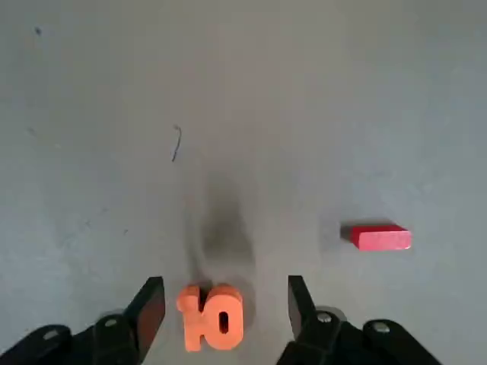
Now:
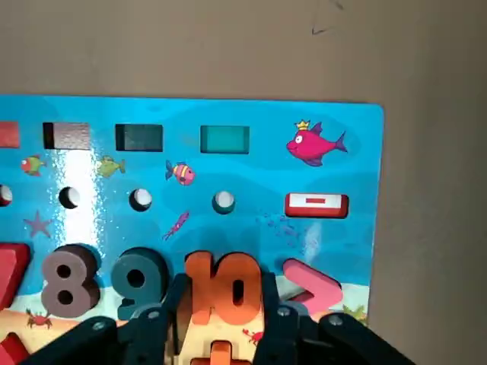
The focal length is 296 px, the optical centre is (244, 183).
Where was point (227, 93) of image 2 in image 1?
out of view
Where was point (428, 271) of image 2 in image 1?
out of view
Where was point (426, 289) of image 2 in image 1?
out of view
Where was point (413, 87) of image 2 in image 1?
out of view
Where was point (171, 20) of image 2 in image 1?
out of view
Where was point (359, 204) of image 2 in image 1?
out of view
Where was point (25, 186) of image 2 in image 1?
out of view
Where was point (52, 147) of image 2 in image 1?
out of view
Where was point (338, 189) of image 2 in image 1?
out of view
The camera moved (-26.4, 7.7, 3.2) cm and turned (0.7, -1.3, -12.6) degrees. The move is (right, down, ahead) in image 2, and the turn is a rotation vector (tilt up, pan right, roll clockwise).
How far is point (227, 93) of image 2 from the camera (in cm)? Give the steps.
In image 1: out of view, so can't triangulate
Estimated depth ≈ 15.4 cm
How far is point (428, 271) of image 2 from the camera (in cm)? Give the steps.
In image 1: out of view, so can't triangulate
Estimated depth ≈ 16.3 cm
